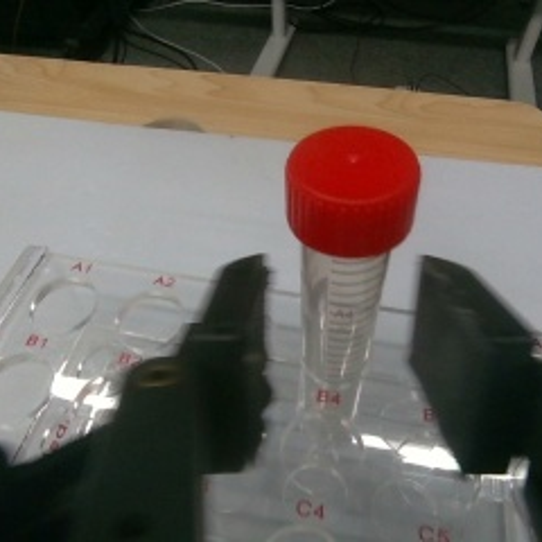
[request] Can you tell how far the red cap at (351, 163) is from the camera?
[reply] About 7.3 centimeters from the camera.
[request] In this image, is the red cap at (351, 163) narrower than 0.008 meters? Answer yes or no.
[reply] no
